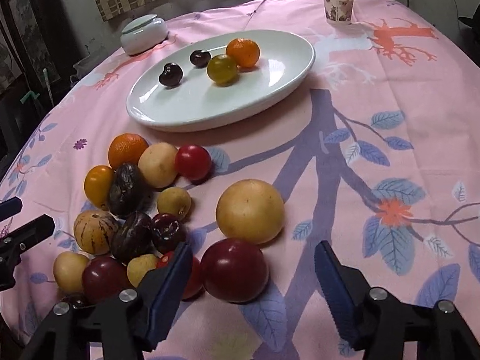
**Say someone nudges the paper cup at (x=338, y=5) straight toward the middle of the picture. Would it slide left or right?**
left

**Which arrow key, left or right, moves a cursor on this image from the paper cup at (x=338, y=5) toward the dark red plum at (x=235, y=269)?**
left

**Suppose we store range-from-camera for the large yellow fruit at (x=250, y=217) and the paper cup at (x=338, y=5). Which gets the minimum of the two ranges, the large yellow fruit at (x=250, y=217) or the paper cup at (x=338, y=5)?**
the large yellow fruit

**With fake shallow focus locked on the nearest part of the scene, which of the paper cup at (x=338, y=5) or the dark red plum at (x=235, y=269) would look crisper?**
the dark red plum

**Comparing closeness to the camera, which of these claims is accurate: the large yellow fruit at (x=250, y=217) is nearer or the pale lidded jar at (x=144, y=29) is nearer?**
the large yellow fruit is nearer

